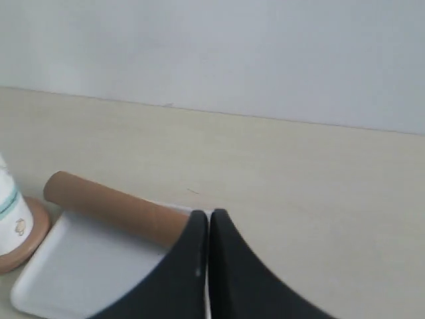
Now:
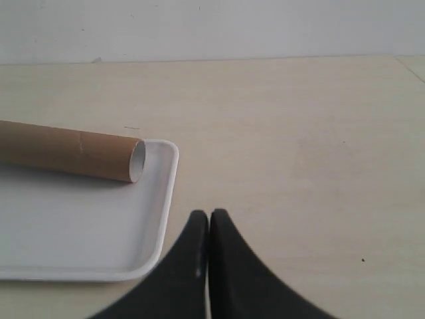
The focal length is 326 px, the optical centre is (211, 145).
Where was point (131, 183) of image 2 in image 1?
hidden
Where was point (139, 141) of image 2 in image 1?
hidden
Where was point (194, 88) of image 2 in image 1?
[251, 154]
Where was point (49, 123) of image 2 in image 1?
[130, 178]
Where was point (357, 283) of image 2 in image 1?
out of view
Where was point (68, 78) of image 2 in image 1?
[145, 124]
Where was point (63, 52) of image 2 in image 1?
[142, 98]
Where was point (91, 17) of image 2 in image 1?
[170, 75]
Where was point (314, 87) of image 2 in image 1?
[362, 170]
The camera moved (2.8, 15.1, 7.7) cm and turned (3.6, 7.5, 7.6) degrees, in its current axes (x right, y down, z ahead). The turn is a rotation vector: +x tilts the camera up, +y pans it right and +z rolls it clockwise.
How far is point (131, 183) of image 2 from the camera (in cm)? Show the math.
In image 1: hidden, so can't triangulate
Depth by eye ≈ 37.6 cm
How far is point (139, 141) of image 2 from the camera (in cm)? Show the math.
In image 1: hidden, so can't triangulate
Depth by eye ≈ 37.0 cm
